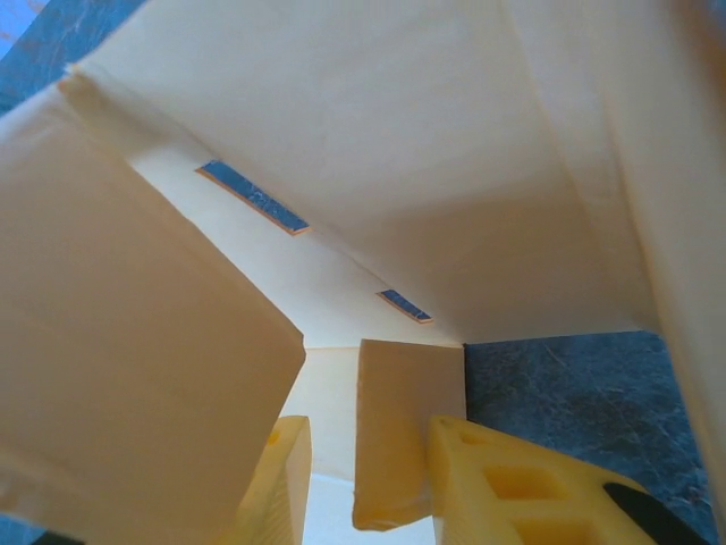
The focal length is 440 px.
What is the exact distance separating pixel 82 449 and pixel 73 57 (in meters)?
0.378

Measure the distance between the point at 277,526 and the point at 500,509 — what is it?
0.106ft

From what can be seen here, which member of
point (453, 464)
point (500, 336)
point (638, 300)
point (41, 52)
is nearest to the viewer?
point (453, 464)

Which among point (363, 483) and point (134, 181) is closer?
point (134, 181)

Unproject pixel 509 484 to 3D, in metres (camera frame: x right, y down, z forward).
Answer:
(0.023, 0.035, 0.072)

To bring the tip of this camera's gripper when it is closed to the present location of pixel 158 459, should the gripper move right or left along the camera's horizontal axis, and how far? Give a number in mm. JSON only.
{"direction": "left", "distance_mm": 24}

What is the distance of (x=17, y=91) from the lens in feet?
1.303

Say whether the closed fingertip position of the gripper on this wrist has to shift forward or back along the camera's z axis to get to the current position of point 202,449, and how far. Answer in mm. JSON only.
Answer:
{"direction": "back", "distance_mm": 41}

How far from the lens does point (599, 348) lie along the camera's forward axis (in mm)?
101

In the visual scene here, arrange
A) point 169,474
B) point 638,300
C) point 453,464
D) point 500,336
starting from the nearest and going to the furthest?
point 169,474, point 453,464, point 638,300, point 500,336

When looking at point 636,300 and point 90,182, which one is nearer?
point 90,182

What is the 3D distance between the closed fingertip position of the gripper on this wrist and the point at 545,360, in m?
0.047

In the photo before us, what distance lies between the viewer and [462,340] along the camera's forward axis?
0.119 meters

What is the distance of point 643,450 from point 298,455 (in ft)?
0.239

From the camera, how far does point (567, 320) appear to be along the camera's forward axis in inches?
3.95

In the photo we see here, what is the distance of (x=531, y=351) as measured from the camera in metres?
0.109

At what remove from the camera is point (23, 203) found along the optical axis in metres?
0.047

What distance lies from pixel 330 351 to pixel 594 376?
79 mm

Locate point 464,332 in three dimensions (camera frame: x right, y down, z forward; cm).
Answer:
(2.5, 1.6, 11.5)

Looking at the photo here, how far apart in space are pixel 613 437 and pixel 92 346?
0.102 metres

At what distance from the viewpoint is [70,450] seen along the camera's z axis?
0.044 metres

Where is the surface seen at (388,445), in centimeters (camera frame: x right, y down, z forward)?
(0.4, 3.7, 9.4)

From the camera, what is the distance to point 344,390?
0.142m

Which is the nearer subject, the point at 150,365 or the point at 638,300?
the point at 150,365

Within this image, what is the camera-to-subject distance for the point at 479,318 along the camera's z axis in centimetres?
10.8

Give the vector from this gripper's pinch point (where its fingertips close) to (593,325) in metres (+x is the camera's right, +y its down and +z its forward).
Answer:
(0.051, -0.022, 0.006)
